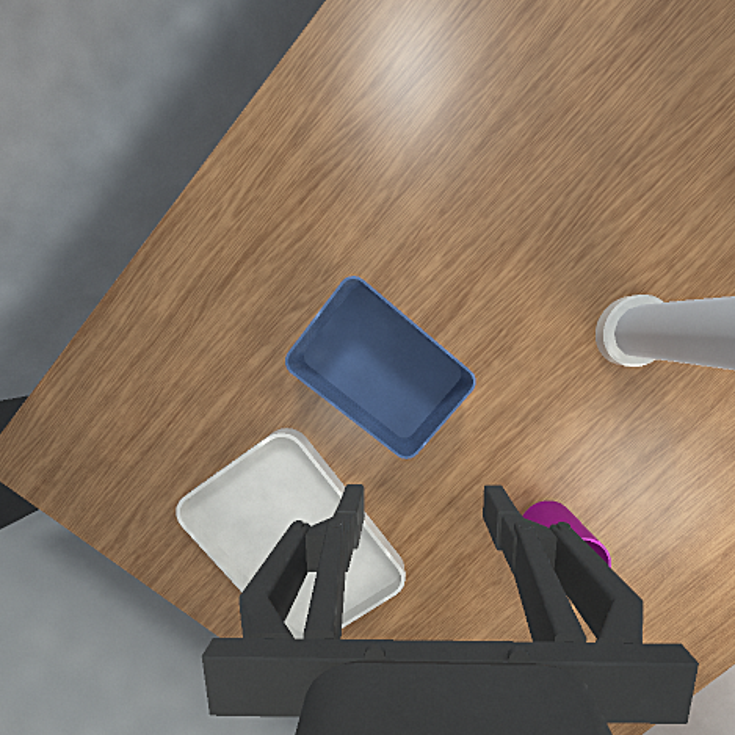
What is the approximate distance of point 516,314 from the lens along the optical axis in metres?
0.43

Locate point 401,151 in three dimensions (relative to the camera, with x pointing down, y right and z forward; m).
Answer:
(-0.253, 0.046, 0.422)

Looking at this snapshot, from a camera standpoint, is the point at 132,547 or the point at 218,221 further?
the point at 132,547

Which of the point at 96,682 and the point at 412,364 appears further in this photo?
the point at 96,682

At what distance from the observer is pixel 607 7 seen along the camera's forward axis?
0.39m

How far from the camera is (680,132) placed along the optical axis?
39.1 cm

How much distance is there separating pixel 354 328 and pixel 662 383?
0.42 meters

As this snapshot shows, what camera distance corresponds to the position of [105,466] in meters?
0.50

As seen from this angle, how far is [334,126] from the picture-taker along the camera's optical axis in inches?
16.76

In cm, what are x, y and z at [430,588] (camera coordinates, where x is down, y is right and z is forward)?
(34.0, 9.8, 47.6)

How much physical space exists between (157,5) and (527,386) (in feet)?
1.95

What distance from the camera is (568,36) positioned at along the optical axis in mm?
394

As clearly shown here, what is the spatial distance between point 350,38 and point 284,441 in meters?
0.48

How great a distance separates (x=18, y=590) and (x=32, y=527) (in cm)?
13.9

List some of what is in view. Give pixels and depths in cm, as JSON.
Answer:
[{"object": "bin", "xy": [380, 369], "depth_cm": 44.7}, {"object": "tray", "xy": [267, 508], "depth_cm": 48.0}]

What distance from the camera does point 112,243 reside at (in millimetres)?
580

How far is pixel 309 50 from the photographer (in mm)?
421
